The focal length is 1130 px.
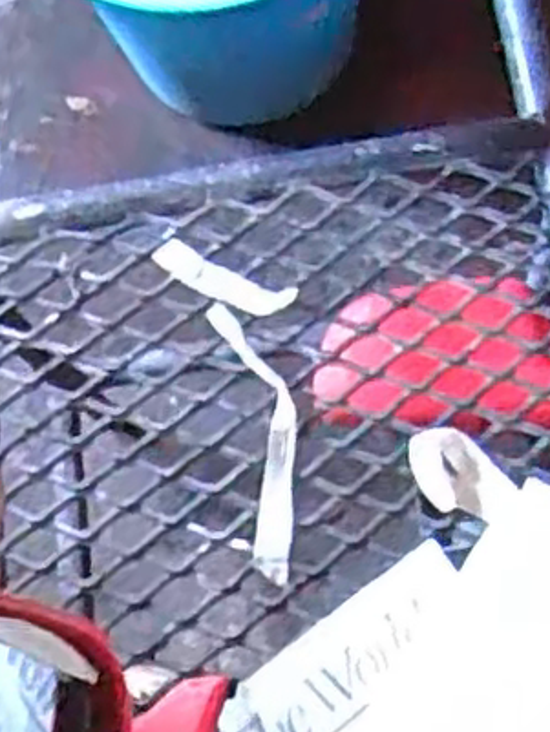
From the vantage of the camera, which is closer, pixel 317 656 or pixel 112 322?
pixel 317 656

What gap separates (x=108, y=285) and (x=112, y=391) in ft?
0.215

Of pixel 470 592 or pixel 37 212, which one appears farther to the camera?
pixel 37 212

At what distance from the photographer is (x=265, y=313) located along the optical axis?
691mm

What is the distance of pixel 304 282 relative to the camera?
0.697 meters

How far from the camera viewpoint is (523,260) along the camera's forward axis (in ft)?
2.269

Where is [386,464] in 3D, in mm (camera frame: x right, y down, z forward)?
(66, 57, 663)

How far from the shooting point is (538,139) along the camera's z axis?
705 millimetres

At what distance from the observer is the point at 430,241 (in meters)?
0.698

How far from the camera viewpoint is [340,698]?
2.055ft

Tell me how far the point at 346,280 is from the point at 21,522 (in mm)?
238

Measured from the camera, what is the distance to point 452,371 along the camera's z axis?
0.678m

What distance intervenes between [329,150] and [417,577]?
0.884 feet

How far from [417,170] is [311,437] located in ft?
0.594

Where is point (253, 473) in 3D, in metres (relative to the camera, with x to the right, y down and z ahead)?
(-0.011, 0.062, 0.670)

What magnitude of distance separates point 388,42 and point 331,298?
83.0 centimetres

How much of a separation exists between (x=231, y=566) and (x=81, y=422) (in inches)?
4.96

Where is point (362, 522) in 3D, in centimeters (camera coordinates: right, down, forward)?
(5.2, 9.1, 66.0)

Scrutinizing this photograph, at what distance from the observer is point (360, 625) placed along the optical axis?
63.2 centimetres

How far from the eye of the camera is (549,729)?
0.609 meters

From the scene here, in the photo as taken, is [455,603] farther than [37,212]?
No
